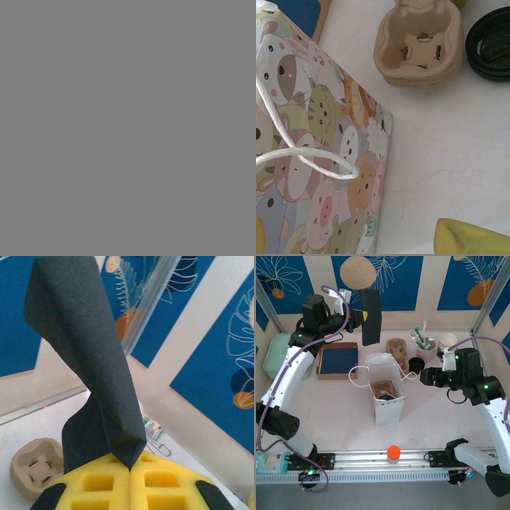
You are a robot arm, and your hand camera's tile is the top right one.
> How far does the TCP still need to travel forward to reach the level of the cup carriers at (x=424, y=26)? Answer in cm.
32.5
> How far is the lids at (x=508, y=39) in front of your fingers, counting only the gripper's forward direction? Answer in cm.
29.1
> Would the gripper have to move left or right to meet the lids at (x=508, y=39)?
right
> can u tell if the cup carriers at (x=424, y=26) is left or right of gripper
right
